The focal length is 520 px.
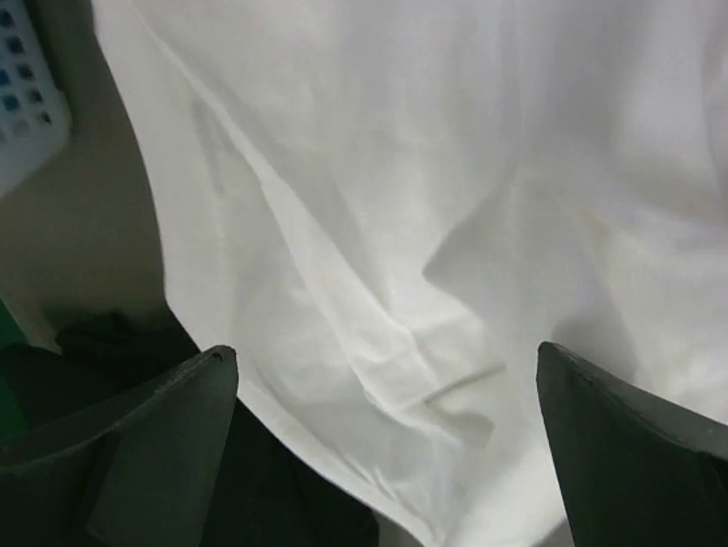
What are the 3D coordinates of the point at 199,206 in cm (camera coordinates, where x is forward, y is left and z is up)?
(22.2, 7.0, 2.8)

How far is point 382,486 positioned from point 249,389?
83 millimetres

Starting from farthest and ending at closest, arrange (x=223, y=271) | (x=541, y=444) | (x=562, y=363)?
(x=223, y=271) → (x=541, y=444) → (x=562, y=363)

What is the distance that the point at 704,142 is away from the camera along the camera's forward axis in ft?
0.484

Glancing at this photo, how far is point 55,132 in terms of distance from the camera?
25.2 cm

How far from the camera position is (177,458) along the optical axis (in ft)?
0.354

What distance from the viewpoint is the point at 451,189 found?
0.614 ft

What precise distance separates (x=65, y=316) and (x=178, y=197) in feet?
0.705

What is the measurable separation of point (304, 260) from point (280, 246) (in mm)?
15

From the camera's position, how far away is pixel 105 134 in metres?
0.269

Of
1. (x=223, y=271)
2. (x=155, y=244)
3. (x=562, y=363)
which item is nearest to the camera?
(x=562, y=363)

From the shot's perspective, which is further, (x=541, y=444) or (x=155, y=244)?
(x=155, y=244)

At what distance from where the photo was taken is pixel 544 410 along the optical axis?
0.139 m

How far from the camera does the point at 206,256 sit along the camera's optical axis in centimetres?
22.7

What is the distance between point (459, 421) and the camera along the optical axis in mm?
232

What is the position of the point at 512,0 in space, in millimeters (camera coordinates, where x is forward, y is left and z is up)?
(156, -45, 82)

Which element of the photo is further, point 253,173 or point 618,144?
point 253,173

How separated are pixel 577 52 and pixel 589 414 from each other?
4.21 inches

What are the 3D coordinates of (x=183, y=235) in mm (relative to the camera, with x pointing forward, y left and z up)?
(224, 77, 16)

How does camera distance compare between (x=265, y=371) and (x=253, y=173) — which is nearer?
(x=253, y=173)

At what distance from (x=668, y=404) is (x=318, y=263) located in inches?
5.71

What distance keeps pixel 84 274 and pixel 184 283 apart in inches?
5.92

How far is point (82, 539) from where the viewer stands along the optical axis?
7.5cm
